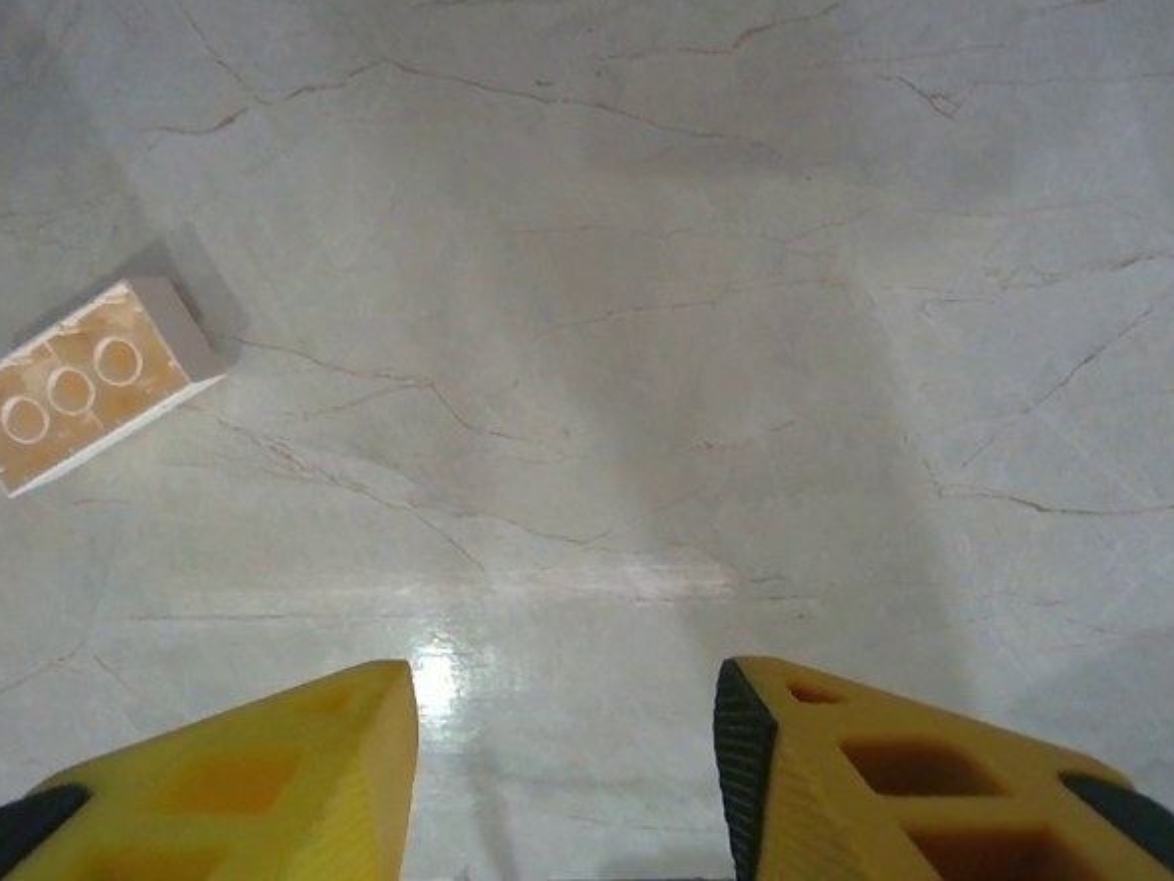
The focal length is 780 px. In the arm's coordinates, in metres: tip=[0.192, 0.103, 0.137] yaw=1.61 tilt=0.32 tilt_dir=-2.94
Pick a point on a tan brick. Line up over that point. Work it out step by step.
Tan brick: pixel (66, 389)
Where the gripper would land: (587, 466)
Error right in the picture ≈ -0.137 m
Error up in the picture ≈ 0.024 m
Picture right, in the arm's axes = (cos(yaw), sin(yaw)) = (cos(1.61), sin(1.61)) = (-0.039, 0.999)
Picture up, in the arm's axes = (-sin(yaw), cos(yaw)) = (-0.999, -0.039)
Move = error right × picture right + error up × picture up = -0.137 × (-0.039, 0.999) + 0.024 × (-0.999, -0.039) = (-0.019, -0.138) m
Target = tip + move = (0.192, 0.103) + (-0.019, -0.138) = (0.173, -0.035) m
Length of the move = √((-0.019)² + (-0.138)²) = 0.139 m
Lined up to begin with (within 0.02 m)? 0.139 ≥ 0.02, so no
